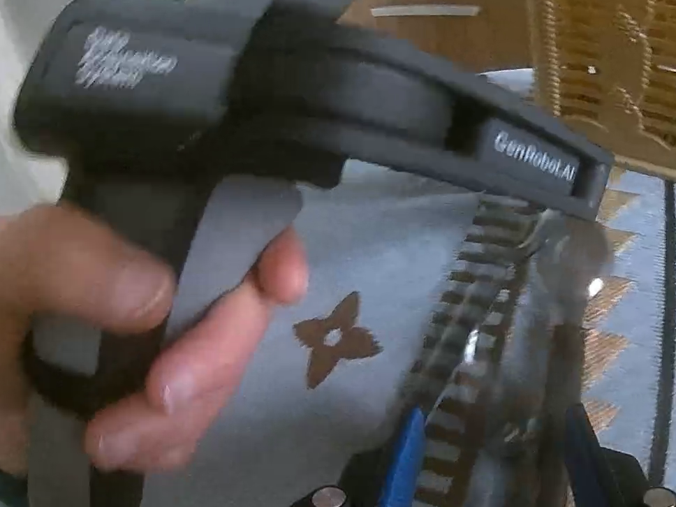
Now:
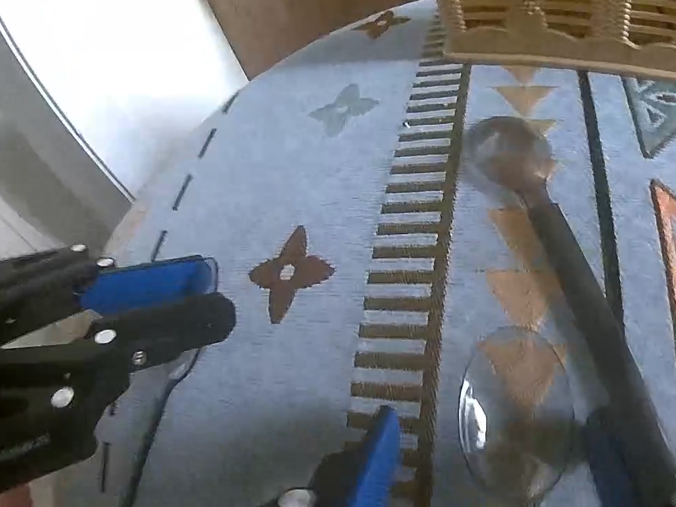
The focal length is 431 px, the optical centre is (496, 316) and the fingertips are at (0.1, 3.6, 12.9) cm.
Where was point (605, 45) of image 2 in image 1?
out of view
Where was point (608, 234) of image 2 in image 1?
[667, 372]
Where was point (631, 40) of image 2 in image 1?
out of view
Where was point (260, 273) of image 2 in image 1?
[305, 329]
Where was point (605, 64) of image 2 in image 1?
out of view
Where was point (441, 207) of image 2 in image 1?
[503, 308]
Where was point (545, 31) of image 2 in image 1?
[639, 133]
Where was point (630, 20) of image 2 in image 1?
out of view
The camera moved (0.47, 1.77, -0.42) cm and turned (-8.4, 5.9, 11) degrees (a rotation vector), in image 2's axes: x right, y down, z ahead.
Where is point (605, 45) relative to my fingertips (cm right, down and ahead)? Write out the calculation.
Same point in image 1: out of view, so can't triangulate
Depth ≈ 17.1 cm
Right of the camera ≈ 5.2 cm
Down from the camera ≈ -12.9 cm
From the fingertips = (right, down, depth) - fingertips = (5.2, -12.9, 17.1) - (0.1, 3.6, 12.9) = (5.1, -16.5, 4.2) cm
Between the fingers? no
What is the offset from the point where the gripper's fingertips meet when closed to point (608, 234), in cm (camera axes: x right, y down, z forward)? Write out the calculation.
Same point in image 1: (667, 372)
Lens distortion: too large to triangulate
Depth ≈ 14.9 cm
Right of the camera = (x - centre x) * depth / focal length = (608 - 496) * 14.9 / 431 = 3.9 cm
Down from the camera = (y - centre y) * depth / focal length = (234 - 316) * 14.9 / 431 = -2.8 cm
From the fingertips = (right, down, depth) - fingertips = (3.9, -2.8, 14.9) - (0.1, 3.6, 12.9) = (3.8, -6.4, 2.0) cm
Between the fingers? no
